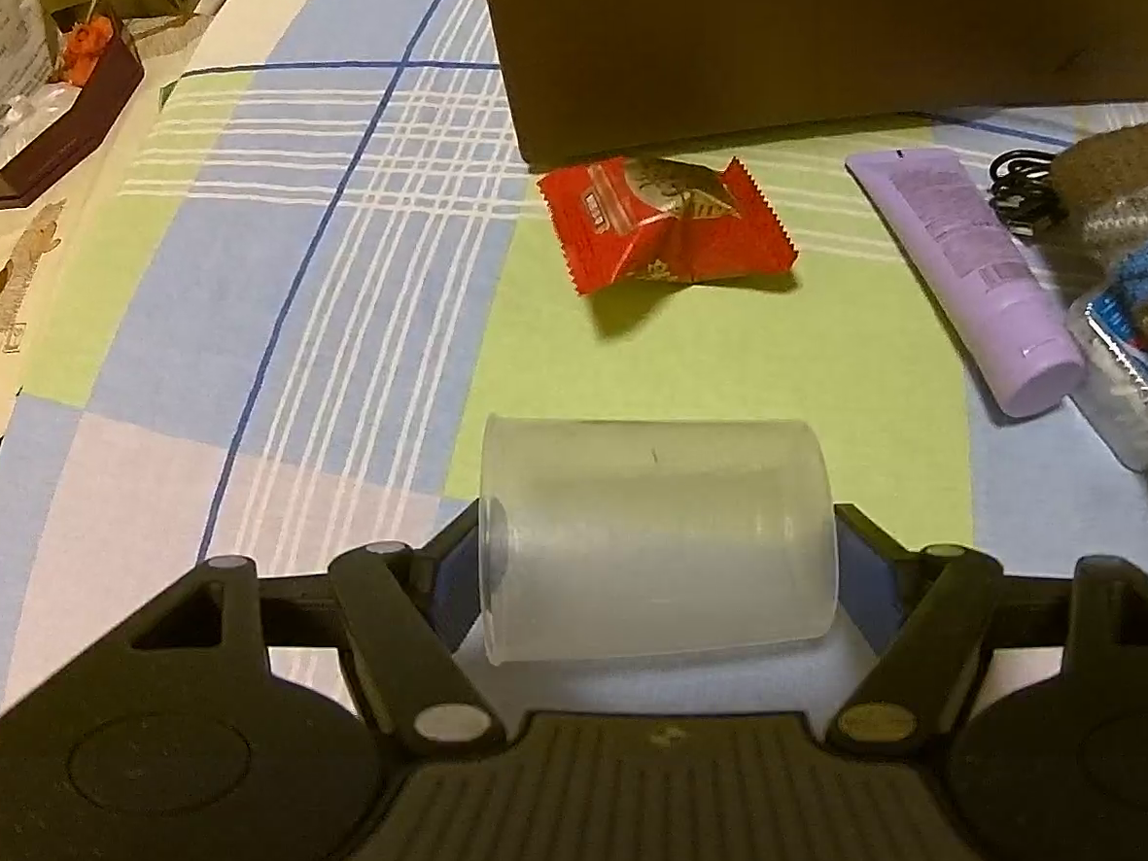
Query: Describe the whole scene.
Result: A black gripper holds a translucent plastic cup on its side over a checked cloth in green, blue and pale pink. Beyond it are a red wrapped packet and a large brown box, with a light purple tube and some other items on the right. At the upper left is a dark red container with orange and white things in it.
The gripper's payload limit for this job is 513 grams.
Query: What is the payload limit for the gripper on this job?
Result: The payload limit is 513 grams.
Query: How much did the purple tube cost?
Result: Can't tell from the photo.
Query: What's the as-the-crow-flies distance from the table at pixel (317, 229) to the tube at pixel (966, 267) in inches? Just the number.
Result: 8.4
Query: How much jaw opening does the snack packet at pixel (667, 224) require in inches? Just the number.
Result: 1.5
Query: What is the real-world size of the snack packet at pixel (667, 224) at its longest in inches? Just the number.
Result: 2.6
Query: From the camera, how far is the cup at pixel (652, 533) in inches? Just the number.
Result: 4.8
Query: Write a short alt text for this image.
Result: A black gripper holding a clear plastic cup above a colourful checked cloth.
